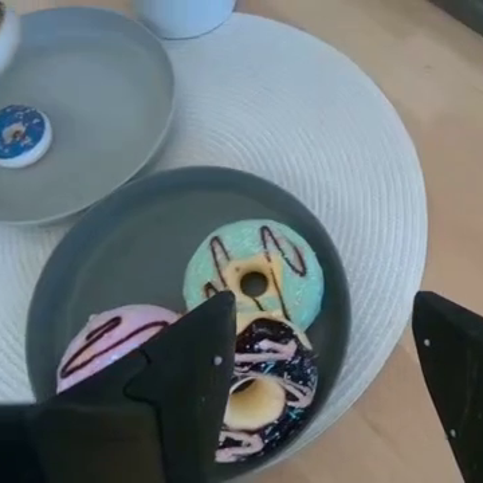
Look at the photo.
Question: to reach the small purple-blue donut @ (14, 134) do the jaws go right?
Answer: No.

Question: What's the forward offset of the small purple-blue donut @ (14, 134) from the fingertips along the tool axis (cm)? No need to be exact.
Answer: 22 centimetres forward.

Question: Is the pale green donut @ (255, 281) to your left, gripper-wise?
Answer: Yes.

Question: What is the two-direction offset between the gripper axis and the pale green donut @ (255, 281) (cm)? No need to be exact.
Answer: Go 3 centimetres left and 6 centimetres down.

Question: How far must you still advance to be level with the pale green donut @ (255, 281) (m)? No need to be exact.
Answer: Still 0.14 metres.

